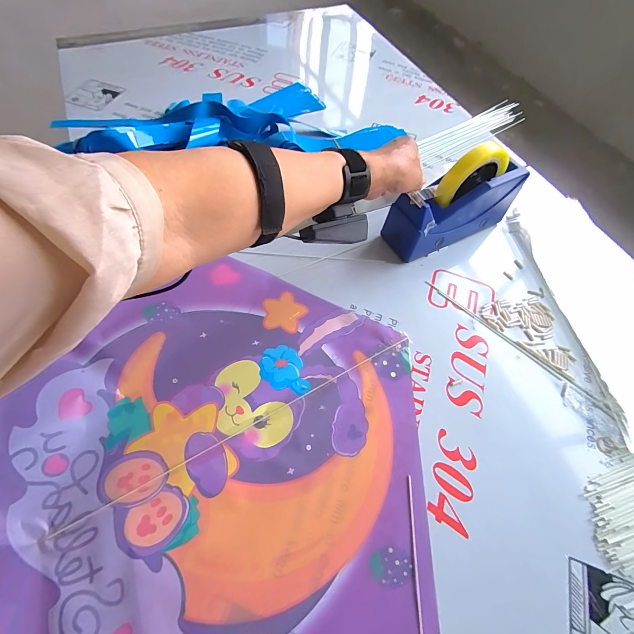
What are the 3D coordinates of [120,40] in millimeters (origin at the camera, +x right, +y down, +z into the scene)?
(-493, -694, 814)

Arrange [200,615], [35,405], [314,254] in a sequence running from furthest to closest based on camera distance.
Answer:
[314,254], [35,405], [200,615]

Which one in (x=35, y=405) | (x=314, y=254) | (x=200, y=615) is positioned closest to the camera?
(x=200, y=615)

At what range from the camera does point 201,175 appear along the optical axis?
0.20m

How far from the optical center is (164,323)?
0.41m

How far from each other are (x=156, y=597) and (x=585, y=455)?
18.44 inches

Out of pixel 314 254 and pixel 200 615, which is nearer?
pixel 200 615

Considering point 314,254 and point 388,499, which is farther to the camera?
point 314,254

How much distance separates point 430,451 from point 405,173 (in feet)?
1.00

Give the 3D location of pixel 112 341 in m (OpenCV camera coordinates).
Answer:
(-0.243, 0.029, 0.386)

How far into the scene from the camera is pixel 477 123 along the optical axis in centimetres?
69.5

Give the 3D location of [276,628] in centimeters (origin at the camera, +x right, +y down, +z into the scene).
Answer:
(-3.6, 27.4, 28.5)

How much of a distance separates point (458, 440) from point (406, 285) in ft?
0.71

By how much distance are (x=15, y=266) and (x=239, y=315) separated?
1.005 ft

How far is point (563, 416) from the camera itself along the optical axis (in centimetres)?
39.2

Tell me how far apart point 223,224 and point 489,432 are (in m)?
0.37

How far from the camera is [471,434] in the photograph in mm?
376

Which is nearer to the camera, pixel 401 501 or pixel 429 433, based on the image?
pixel 401 501

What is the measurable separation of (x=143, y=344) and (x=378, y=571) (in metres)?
0.35

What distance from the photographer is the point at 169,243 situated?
20.1 cm

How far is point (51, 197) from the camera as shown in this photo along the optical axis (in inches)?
5.19

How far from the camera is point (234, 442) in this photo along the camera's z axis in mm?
356

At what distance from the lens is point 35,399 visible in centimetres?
33.1
